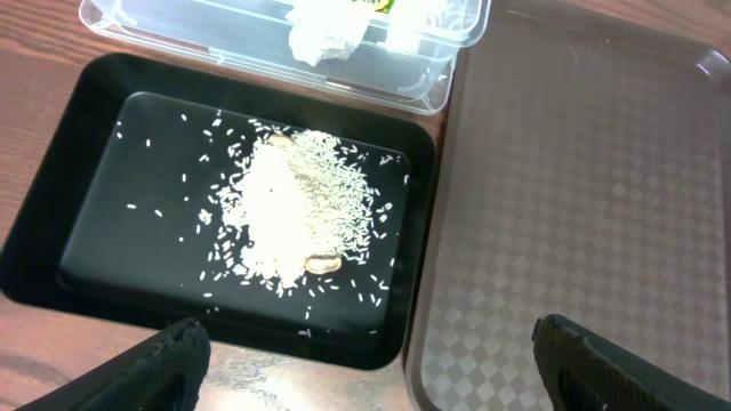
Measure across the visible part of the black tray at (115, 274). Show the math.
Actual size ~ 27.7 cm
Opposite edges: (39, 171), (422, 248)
Size in pixels = sqrt((422 - 39)**2 + (248 - 171)**2) = 391 px
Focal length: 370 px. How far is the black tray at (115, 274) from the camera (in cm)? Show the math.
Depth = focal length * actual size / size in pixels = 370 * 27.7 / 391 = 26.2 cm
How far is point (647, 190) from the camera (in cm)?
34.8
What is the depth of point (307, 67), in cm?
32.4
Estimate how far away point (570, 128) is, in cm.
35.2
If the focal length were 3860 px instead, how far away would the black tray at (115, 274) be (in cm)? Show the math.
Depth = focal length * actual size / size in pixels = 3860 * 27.7 / 391 = 273.5 cm
